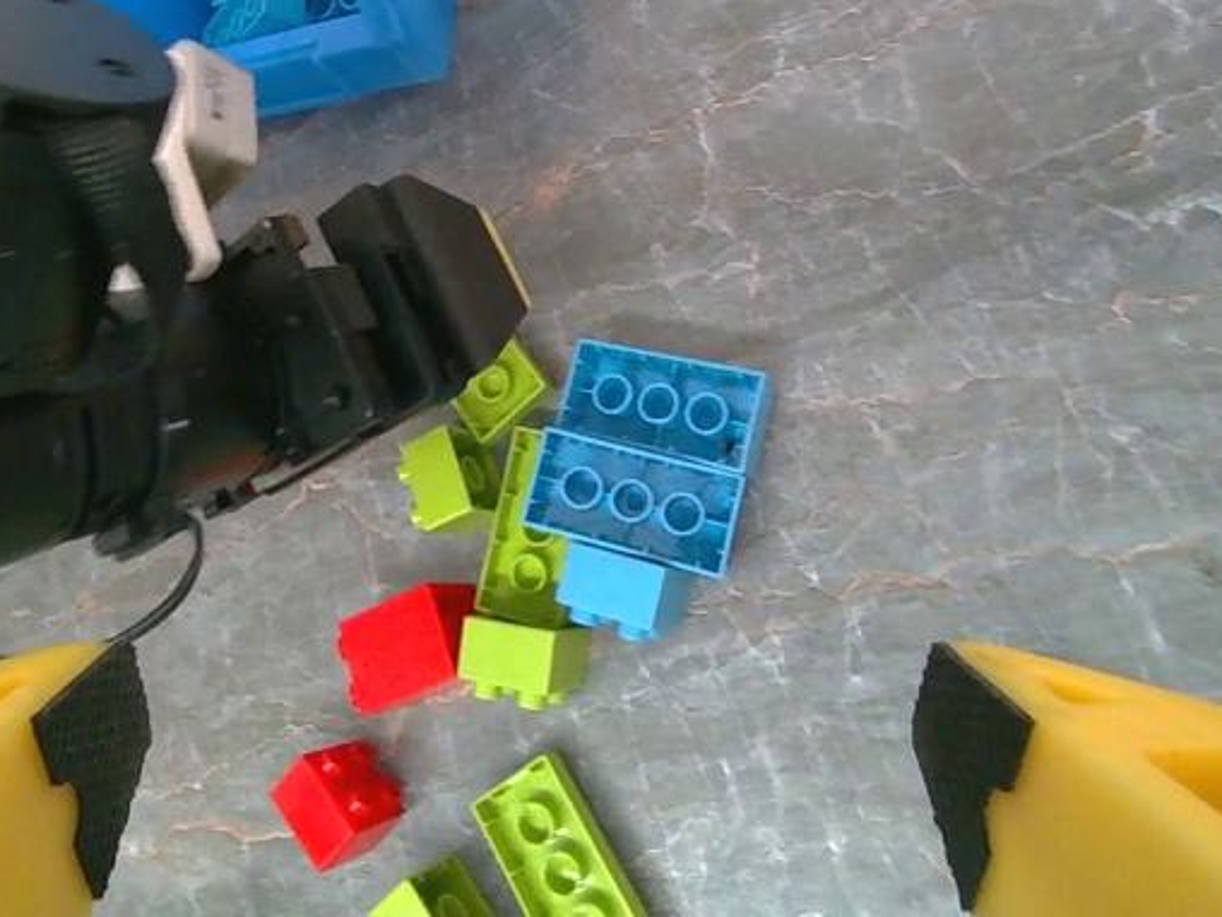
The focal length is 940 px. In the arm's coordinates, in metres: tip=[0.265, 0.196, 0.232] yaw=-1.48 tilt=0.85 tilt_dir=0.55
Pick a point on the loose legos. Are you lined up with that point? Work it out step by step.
Loose legos: at (645, 458)
Going straight down, the gripper lands at: (849, 632)
Offset right in the picture ≈ -0.053 m
Offset up in the picture ≈ 0.053 m
Picture right, in the arm's axes = (cos(yaw), sin(yaw)) = (cos(-1.48), sin(-1.48)) = (0.091, -0.996)
Picture up, in the arm's axes = (-sin(yaw), cos(yaw)) = (0.996, 0.091)
Move = offset right * picture right + offset up * picture up = -0.053 * (0.091, -0.996) + 0.053 * (0.996, 0.091) = (0.048, 0.058) m
Goal = tip + move = (0.265, 0.196) + (0.048, 0.058) = (0.313, 0.254) m
Distance to move = sqrt(0.048^2 + 0.058^2) = 0.075 m
Lined up (within 0.02 m)? 0.075 >= 0.02, so no
